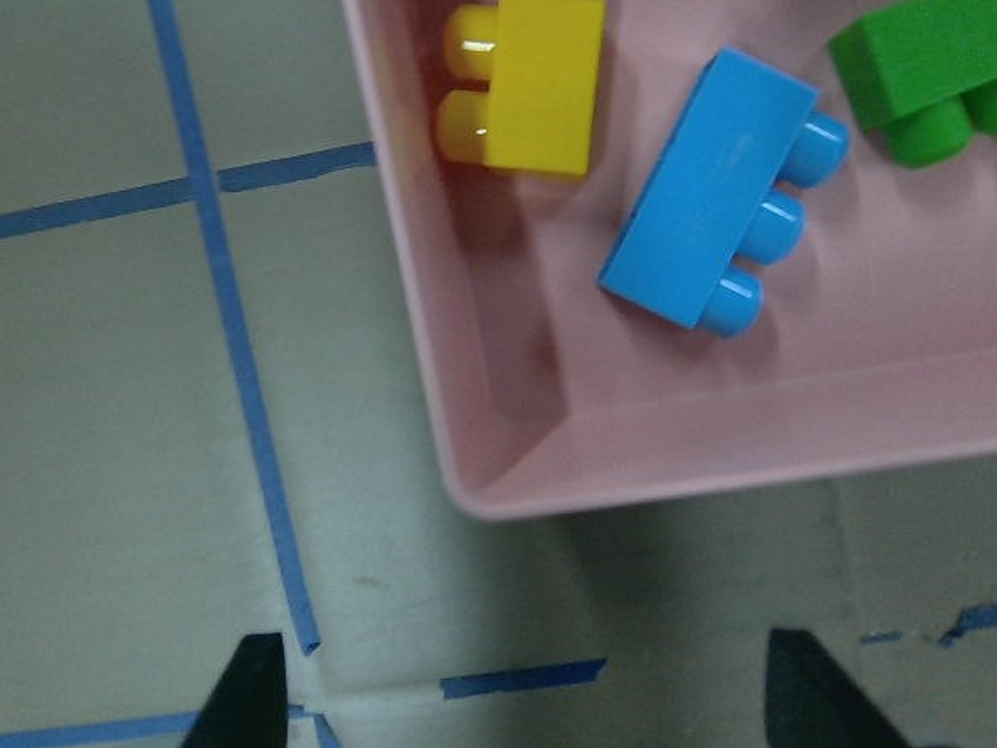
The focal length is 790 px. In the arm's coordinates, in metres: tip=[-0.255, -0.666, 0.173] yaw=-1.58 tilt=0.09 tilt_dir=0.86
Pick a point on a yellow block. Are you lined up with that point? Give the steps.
Yellow block: pixel (535, 45)
Spot straight below the gripper: (529, 467)
Gap right in the picture ≈ 0.004 m
Gap up in the picture ≈ 0.164 m
Picture right, in the arm's axes = (cos(yaw), sin(yaw)) = (cos(-1.58), sin(-1.58)) = (-0.009, -1.000)
Picture up, in the arm's axes = (-sin(yaw), cos(yaw)) = (1.000, -0.009)
Move = gap right × picture right + gap up × picture up = 0.004 × (-0.009, -1.000) + 0.164 × (1.000, -0.009) = (0.164, -0.005) m
Goal = tip + move = (-0.255, -0.666) + (0.164, -0.005) = (-0.091, -0.671) m
Length of the move = √(0.164² + (-0.005)²) = 0.164 m
Lined up (within 0.02 m)? 0.164 ≥ 0.02, so no
